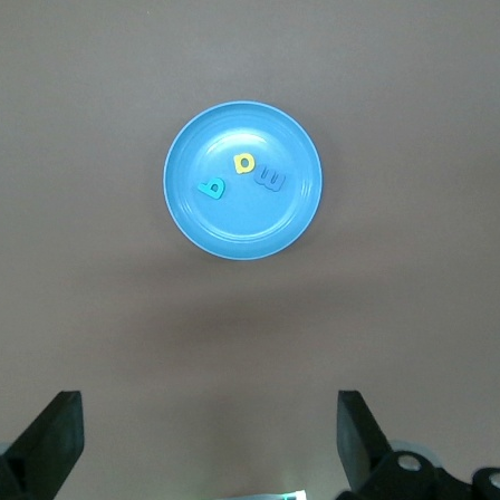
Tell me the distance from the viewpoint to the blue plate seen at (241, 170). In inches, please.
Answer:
The depth is 21.7 inches.
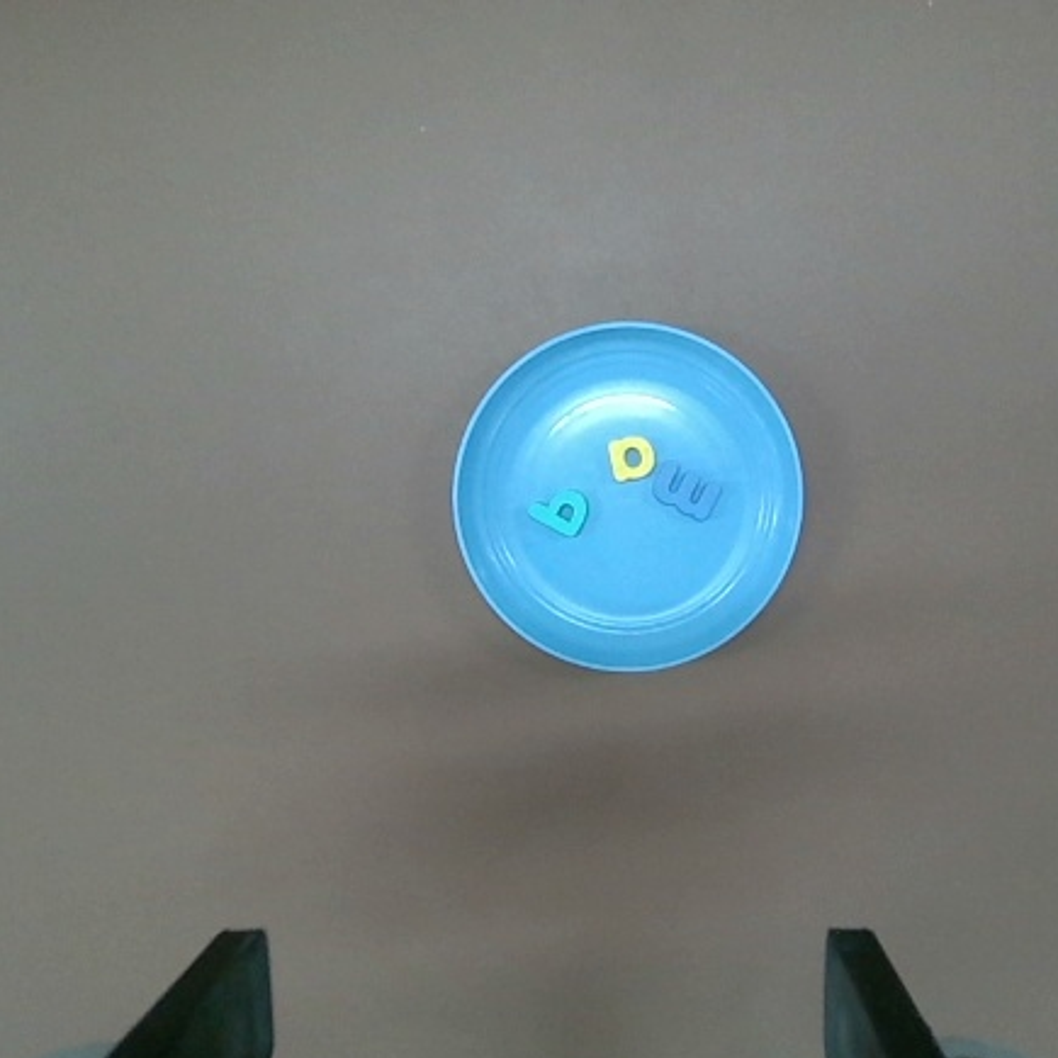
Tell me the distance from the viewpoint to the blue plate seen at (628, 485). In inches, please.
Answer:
The depth is 21.6 inches.
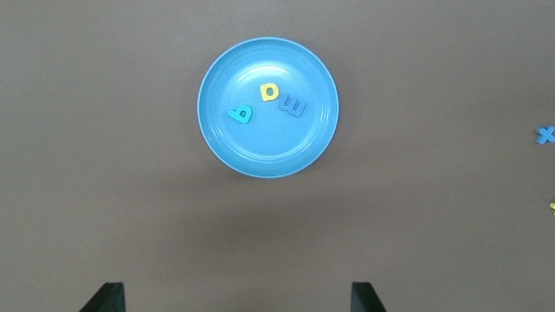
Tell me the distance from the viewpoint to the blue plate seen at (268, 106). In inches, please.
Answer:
The depth is 21.8 inches.
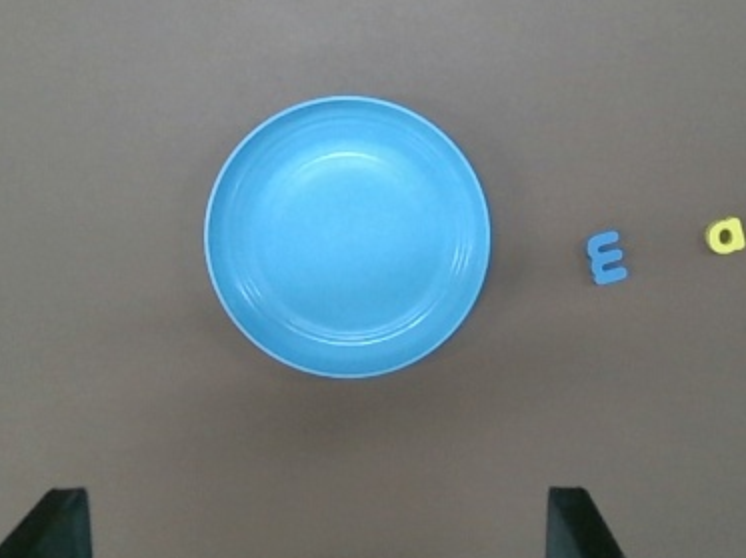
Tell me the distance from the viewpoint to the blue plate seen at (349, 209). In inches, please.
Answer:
The depth is 21.7 inches.
